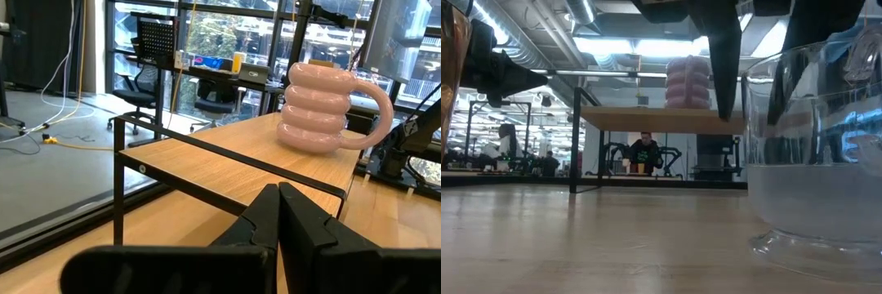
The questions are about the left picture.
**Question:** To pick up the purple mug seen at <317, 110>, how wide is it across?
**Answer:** About 0.124 m.

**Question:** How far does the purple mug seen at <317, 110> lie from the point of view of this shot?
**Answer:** Depth: 0.308 m.

